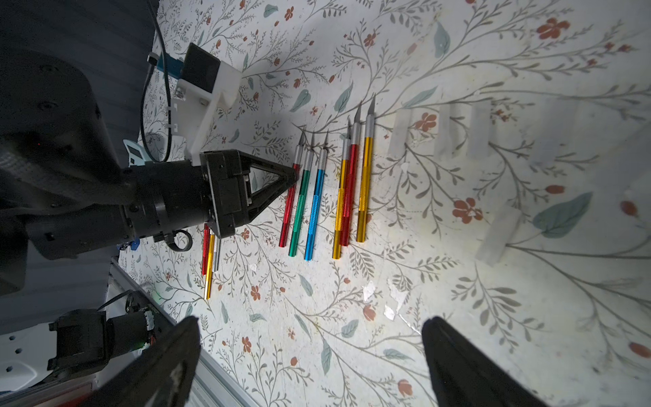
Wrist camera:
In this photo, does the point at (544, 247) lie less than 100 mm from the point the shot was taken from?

No.

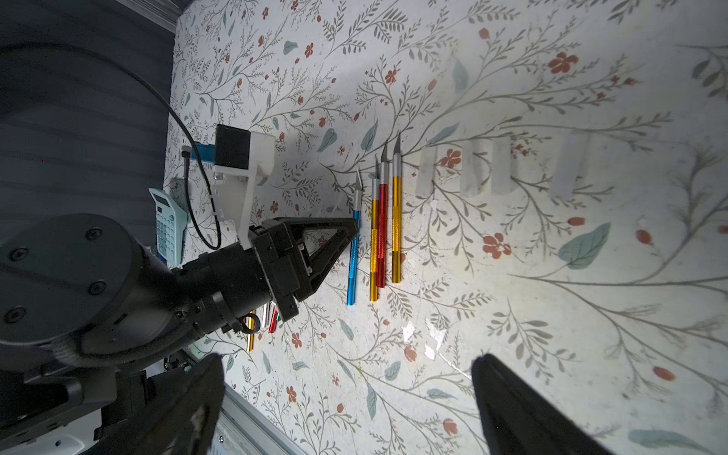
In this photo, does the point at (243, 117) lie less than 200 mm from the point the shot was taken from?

No.

